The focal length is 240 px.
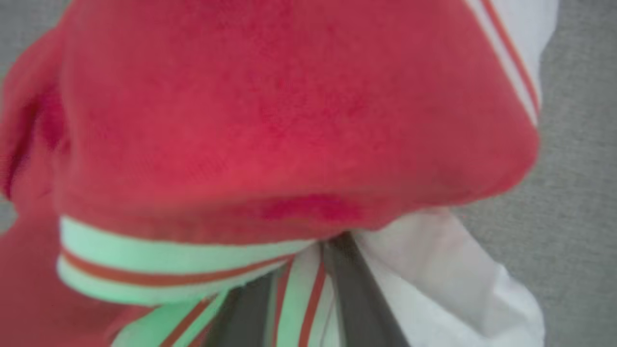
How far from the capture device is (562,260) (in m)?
0.09

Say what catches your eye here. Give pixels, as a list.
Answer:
- garment (288, 120)

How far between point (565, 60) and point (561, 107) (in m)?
0.02

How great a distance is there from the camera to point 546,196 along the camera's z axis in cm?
8.4

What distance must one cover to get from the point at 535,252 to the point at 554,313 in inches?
1.18

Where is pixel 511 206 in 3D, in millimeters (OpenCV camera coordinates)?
(75, 15, 85)

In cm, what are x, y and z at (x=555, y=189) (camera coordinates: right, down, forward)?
(9.2, 0.9, 8.4)

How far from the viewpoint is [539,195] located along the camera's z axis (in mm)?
84

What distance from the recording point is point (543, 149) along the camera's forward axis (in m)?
0.08

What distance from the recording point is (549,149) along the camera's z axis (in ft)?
0.27

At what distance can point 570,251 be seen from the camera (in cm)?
8.6

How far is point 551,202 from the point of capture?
0.08 m

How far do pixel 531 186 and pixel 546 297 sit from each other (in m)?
0.05

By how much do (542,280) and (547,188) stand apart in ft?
0.12

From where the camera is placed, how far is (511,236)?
0.09m
